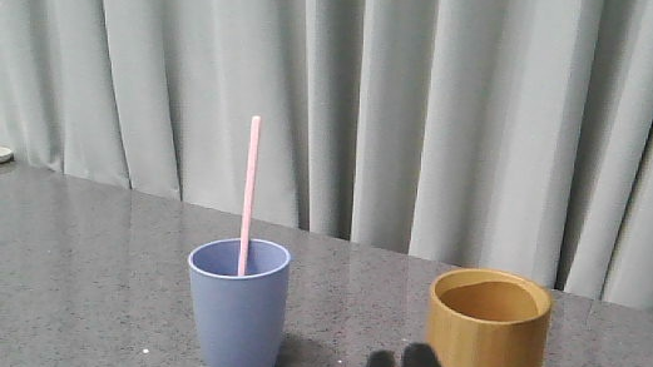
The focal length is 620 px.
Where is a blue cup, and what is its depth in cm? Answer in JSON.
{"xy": [241, 312], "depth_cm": 46.5}
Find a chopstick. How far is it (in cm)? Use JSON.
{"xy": [248, 183], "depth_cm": 52.2}
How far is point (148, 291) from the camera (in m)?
0.65
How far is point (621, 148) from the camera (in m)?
0.66
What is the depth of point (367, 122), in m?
0.77
